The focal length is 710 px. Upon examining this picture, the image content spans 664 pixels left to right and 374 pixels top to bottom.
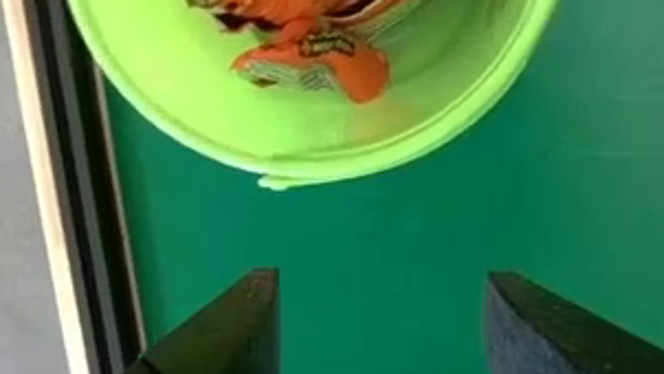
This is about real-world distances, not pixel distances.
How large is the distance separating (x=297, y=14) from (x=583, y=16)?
4.68 inches

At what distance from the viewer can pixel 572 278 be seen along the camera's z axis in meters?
0.311

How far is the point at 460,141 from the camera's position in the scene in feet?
1.018

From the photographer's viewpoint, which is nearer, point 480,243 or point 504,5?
point 504,5

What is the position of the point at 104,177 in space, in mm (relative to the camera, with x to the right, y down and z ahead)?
(-109, -5, 341)

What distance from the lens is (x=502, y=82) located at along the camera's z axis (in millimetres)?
192

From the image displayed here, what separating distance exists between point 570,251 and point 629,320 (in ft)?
0.128

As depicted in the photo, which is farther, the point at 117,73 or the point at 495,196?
the point at 495,196

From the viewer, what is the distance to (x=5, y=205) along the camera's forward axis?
4.303ft

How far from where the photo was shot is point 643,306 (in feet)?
1.009

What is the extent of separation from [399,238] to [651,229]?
4.21 inches

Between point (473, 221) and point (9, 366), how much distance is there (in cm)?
129.9

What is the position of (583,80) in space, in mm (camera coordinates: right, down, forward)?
(105, -44, 297)

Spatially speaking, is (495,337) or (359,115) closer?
(495,337)

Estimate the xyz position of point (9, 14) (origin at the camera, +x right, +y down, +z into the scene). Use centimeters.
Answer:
(-15.6, -8.4, 34.1)

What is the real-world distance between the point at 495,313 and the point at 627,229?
224 millimetres

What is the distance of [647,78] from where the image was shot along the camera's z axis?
292 mm

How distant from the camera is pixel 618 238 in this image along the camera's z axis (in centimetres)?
30.5

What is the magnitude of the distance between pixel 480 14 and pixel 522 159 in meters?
0.067

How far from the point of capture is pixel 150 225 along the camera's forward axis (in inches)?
13.54

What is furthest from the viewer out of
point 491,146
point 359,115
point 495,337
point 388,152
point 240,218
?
point 240,218

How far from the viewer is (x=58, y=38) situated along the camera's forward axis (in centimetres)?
32.4

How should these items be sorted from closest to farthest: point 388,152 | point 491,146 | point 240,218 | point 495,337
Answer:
point 495,337, point 388,152, point 491,146, point 240,218
